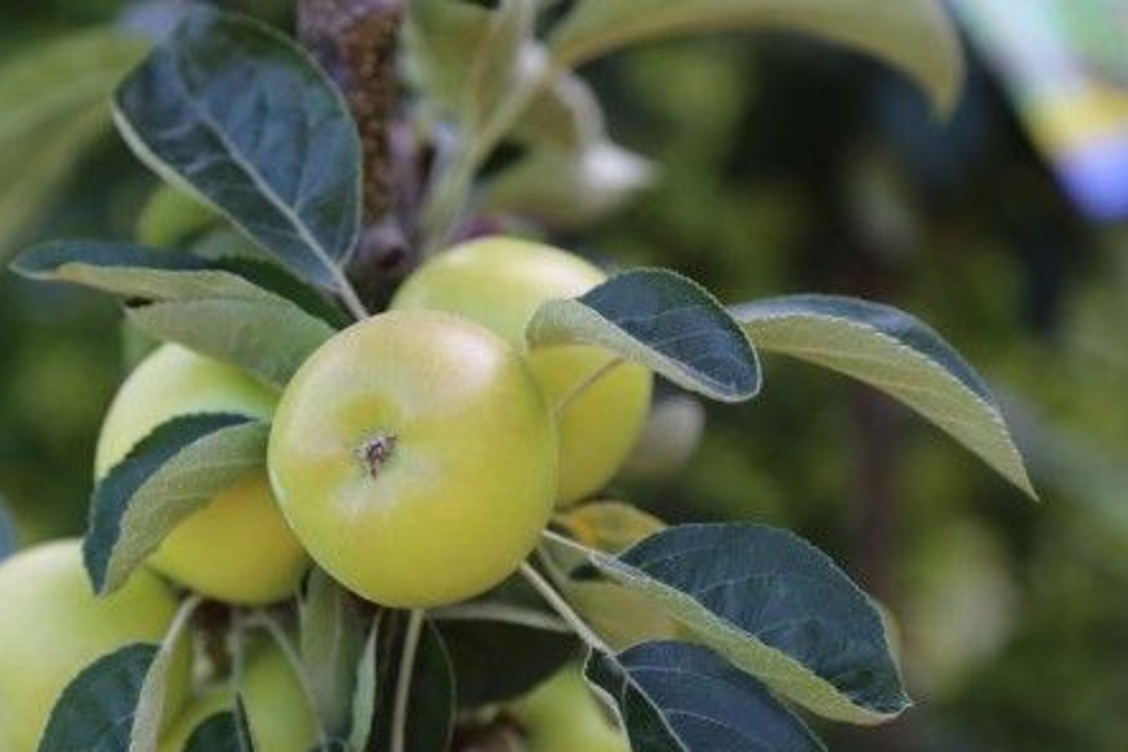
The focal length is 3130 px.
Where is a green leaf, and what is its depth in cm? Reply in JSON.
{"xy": [771, 613], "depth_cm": 70.8}
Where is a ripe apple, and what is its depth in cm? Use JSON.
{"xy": [415, 458], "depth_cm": 68.6}
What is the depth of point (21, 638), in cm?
79.1
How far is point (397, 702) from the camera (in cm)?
77.4
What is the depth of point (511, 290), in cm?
75.8
